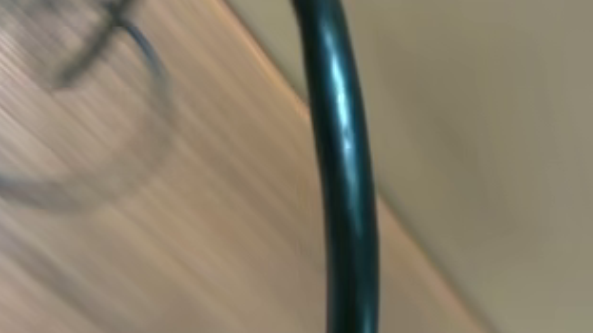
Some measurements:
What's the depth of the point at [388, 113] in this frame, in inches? 19.3in.
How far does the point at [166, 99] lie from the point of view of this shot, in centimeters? 47.6cm.
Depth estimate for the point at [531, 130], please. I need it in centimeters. 41.0cm.
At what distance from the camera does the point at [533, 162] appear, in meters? 0.430m.
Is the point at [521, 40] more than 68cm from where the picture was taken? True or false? False.
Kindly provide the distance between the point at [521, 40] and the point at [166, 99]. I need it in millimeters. 259mm.
